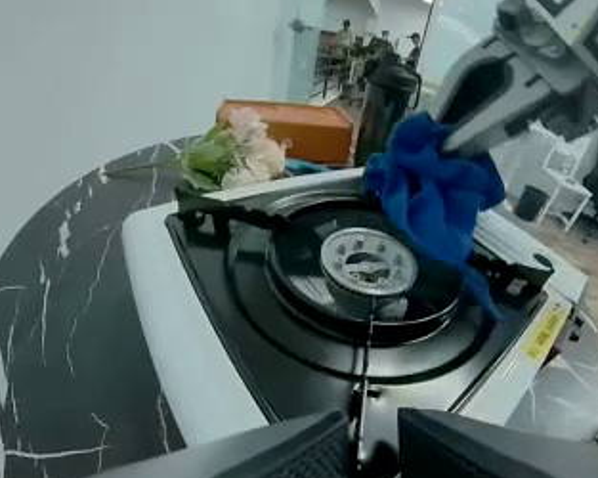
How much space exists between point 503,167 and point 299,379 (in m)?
2.859

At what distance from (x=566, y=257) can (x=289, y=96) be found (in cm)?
251.5

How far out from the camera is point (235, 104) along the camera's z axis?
0.580 metres

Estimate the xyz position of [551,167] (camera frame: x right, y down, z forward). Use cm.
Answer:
(225.2, -73.1, 199.3)

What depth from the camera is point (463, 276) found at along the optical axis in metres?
0.181

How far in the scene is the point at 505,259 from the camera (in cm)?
20.1

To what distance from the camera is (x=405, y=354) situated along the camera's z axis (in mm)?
134

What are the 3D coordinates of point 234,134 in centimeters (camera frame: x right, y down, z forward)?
(-9.5, -14.7, 41.3)

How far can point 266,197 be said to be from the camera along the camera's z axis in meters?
0.242

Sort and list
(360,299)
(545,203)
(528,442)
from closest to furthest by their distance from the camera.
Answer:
(528,442)
(360,299)
(545,203)

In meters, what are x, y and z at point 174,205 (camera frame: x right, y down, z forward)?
(-0.097, -0.026, 0.227)

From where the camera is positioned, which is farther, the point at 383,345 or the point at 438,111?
the point at 438,111

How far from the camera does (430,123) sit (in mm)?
212

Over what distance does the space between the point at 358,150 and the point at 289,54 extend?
174.7 centimetres

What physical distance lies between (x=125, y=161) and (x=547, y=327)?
64.7 cm

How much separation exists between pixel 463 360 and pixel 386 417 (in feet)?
0.177

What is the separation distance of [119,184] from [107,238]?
148 millimetres

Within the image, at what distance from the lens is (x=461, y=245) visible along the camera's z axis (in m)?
0.191

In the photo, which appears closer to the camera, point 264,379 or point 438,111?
point 264,379

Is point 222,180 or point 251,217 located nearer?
point 251,217

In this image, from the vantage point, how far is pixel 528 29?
14.7cm

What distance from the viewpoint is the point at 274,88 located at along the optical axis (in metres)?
1.878

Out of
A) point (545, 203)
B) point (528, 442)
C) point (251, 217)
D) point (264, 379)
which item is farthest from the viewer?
point (545, 203)
